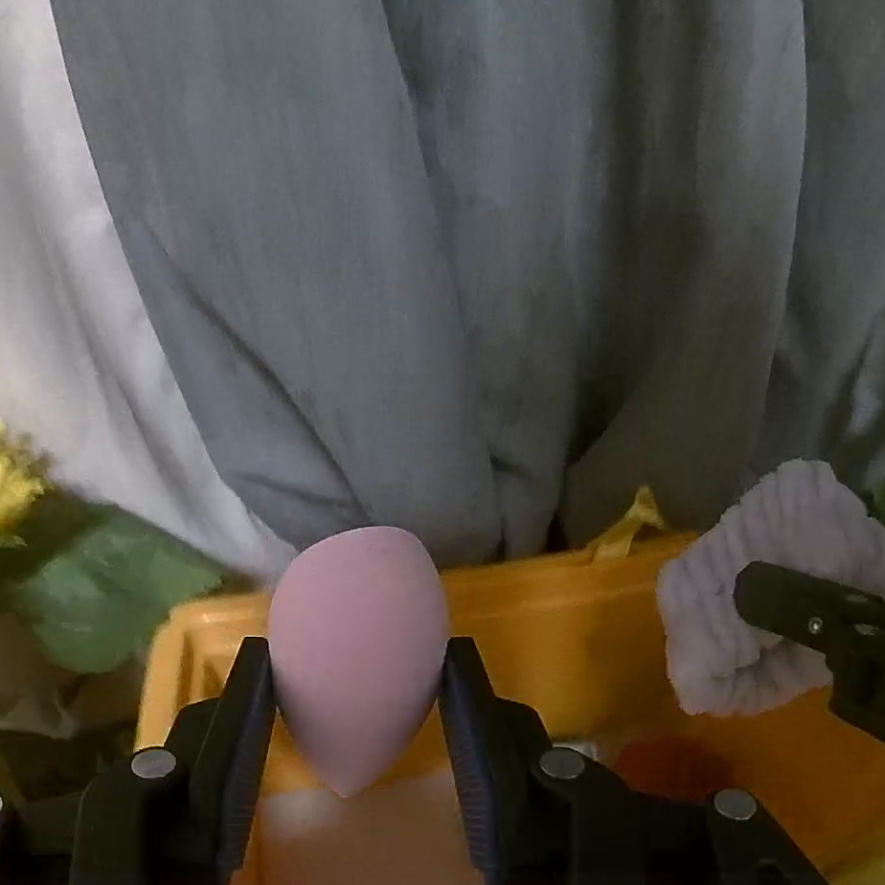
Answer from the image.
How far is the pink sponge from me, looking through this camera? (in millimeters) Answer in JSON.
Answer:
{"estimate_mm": 104}
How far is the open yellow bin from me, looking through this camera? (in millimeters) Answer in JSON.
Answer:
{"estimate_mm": 263}
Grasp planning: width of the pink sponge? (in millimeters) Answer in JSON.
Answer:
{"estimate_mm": 34}
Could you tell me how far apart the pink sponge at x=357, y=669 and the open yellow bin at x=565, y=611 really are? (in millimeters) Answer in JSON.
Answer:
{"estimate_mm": 189}
